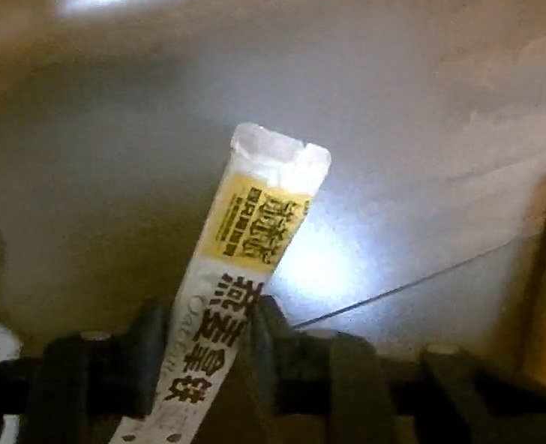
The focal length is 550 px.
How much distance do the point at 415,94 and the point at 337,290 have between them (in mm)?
99

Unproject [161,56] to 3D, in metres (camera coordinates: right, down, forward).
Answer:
(-0.049, -0.074, 0.240)

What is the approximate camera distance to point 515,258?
26.7 cm

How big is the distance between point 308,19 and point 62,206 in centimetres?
14.2

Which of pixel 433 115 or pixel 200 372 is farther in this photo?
pixel 433 115

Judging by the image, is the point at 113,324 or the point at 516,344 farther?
the point at 516,344

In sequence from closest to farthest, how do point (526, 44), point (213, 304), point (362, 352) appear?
point (362, 352)
point (213, 304)
point (526, 44)

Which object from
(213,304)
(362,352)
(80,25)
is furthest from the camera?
(80,25)

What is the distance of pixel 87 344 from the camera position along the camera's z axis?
0.09m

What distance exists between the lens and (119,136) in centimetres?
23.8

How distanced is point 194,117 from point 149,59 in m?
0.03

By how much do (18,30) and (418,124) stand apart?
0.637 ft

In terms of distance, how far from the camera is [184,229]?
0.794 ft

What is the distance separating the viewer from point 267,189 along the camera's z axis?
0.12 meters

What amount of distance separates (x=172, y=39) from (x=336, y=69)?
7.7 cm

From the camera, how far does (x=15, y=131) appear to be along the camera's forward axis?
0.23 meters

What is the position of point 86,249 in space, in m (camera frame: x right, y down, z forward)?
(-0.081, 0.013, 0.236)

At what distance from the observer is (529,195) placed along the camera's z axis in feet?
0.88

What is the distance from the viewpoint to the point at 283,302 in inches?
9.82

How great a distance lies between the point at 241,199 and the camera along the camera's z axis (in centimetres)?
12.1

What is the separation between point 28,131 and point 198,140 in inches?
3.04

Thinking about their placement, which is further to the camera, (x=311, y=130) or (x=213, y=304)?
(x=311, y=130)

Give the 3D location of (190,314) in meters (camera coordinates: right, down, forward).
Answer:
(-0.019, 0.022, 0.131)
